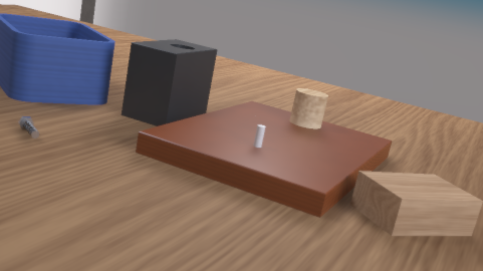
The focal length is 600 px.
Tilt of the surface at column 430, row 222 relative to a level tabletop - 90°
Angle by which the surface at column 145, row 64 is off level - 90°
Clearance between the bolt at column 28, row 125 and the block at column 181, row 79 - 81 millimeters
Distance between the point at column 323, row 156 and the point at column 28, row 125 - 181 millimeters
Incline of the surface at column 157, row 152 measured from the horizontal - 90°
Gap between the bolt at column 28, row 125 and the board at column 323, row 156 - 56 millimeters
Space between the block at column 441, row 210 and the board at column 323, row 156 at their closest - 7 millimeters
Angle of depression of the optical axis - 15°
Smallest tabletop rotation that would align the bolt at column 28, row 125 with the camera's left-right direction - 58°
